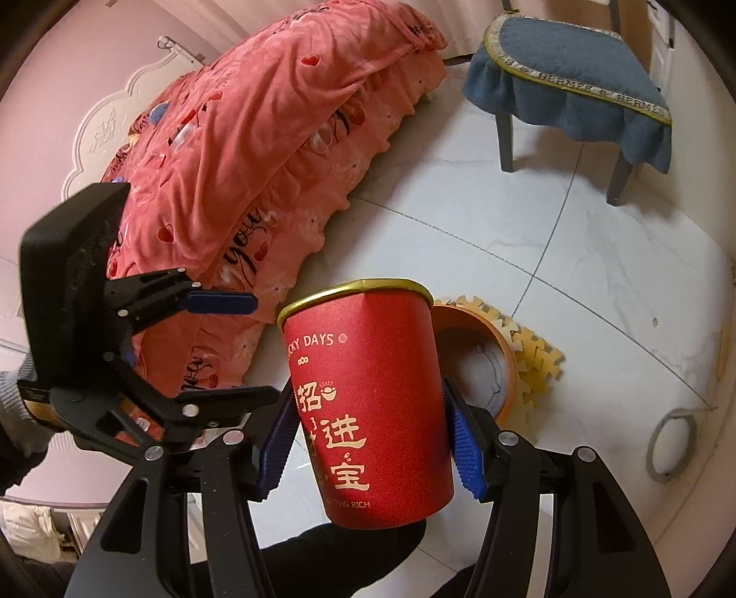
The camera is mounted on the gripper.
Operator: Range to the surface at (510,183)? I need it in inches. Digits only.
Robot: 28.0
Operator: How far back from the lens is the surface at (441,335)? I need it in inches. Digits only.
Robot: 23.3
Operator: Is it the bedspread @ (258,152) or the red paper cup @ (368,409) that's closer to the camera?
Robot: red paper cup
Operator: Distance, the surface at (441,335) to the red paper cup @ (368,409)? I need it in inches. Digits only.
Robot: 21.1
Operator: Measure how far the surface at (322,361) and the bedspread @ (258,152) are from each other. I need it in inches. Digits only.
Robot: 24.5
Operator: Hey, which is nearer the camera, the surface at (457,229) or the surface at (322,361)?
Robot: surface at (322,361)
